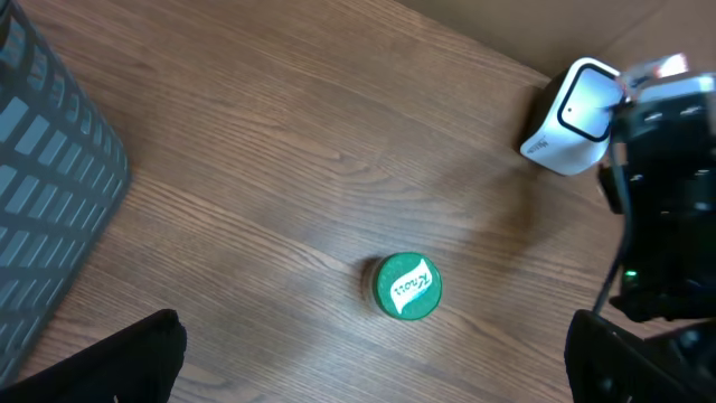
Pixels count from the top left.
Query: Looking at the image, how far left or right of the fingertips is the jar at pixel (405, 287), in millimeters? Use a full sentence.
Result: For the fingers to line up with the jar at pixel (405, 287), the hand should shift 45 millimeters right.
Query: How far must the fingertips go to be at the grey crate at pixel (46, 191), in millimeters? Use a full sentence.
Result: The distance from the fingertips to the grey crate at pixel (46, 191) is 278 millimeters.
Query: How far forward along the tool axis does the jar at pixel (405, 287) sit relative to the gripper's fingertips, in millimeters? Use a full sentence.
Result: Looking down the gripper's axis, the fingertips are behind the jar at pixel (405, 287) by 205 millimeters.
